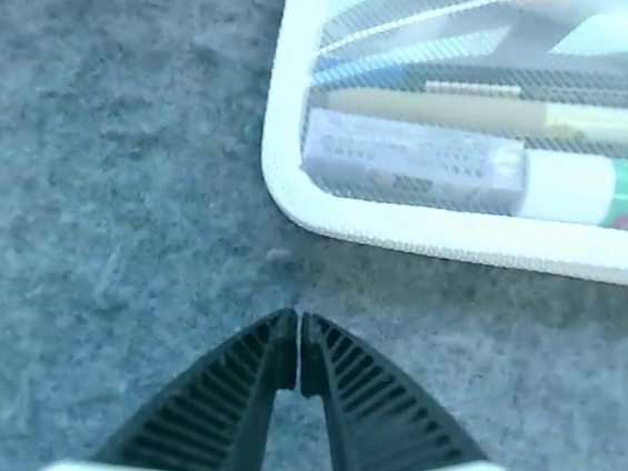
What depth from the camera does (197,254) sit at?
15.1 centimetres

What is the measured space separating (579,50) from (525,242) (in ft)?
0.229

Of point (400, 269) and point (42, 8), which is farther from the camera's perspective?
point (42, 8)

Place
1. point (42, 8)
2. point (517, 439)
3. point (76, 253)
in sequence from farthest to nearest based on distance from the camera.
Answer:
1. point (42, 8)
2. point (76, 253)
3. point (517, 439)

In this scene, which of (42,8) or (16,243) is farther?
(42,8)

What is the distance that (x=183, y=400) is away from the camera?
0.093 m

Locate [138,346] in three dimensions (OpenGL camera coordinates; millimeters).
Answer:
(-50, -31, -145)

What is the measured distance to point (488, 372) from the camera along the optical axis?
0.137m

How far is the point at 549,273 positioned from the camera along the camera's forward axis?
14.3 cm

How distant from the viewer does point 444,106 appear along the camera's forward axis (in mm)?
152

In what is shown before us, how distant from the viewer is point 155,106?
0.164 m

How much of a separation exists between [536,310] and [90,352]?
0.416 feet

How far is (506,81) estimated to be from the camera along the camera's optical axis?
0.504 feet

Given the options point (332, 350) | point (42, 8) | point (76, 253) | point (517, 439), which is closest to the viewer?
point (332, 350)

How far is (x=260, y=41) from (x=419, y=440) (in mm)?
134

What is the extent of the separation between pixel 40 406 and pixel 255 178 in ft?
0.287

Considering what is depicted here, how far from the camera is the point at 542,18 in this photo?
15.8cm

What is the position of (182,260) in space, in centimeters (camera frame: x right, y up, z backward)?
(-3.9, -0.7, -15.1)

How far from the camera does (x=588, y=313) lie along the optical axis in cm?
13.9

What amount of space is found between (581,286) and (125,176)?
0.140 metres

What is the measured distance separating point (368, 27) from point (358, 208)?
0.063 metres

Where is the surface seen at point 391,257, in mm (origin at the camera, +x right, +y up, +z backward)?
(23, -6, -147)

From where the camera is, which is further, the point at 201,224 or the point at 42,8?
the point at 42,8
